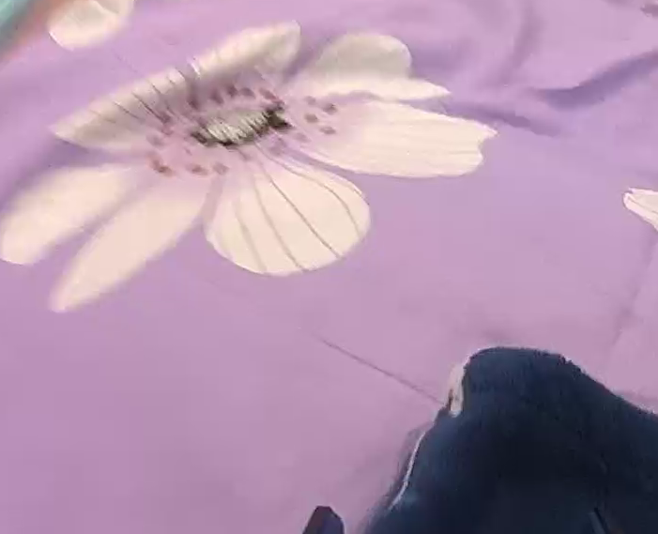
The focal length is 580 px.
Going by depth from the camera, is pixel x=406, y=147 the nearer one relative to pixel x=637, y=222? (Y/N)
N.

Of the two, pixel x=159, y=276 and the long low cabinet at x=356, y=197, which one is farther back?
Can't see any long low cabinet.

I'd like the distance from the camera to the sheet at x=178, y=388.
19.8 centimetres.

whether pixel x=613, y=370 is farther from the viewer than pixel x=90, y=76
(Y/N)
N.

